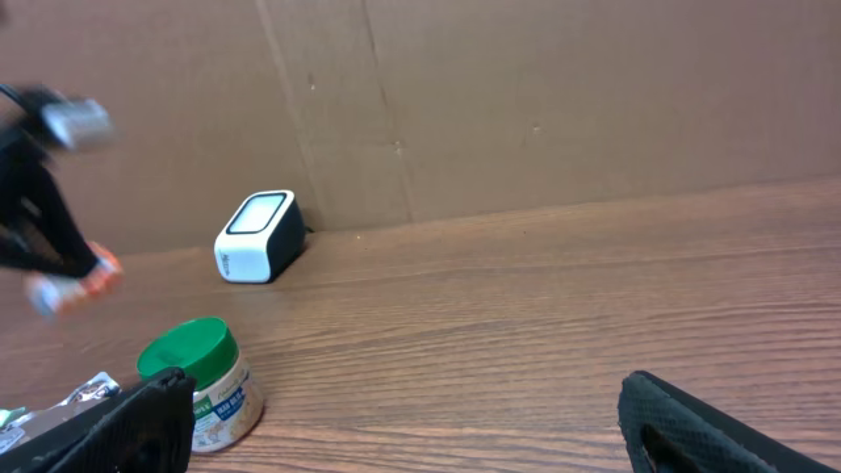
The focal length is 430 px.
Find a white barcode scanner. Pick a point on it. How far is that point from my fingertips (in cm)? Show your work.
Where the fingertips would meet: at (415, 391), depth ≈ 9.5 cm
White barcode scanner: at (258, 247), depth ≈ 54.9 cm
Forward = object depth - fingertip depth = 54.9 - 9.5 = 45.4 cm
Right of the fingertips ≈ -20.4 cm
Down from the fingertips ≈ -1.8 cm
Distance = √(forward² + right² + down²) = √(45.4² + (-20.4)² + (-1.8)²) = 49.8 cm
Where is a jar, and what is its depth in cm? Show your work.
Location: (197, 347)
Edges: (171, 329), (236, 441)
Size in the image = √((236 - 171)² + (441 - 329)²) = 129 px
True size ≈ 10.1 cm
Distance from the camera = focal length × true size / size in the image = 430 × 10.1 / 129 = 33.7 cm
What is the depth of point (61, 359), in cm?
50.1
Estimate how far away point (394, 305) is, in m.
0.463
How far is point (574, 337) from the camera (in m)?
0.364
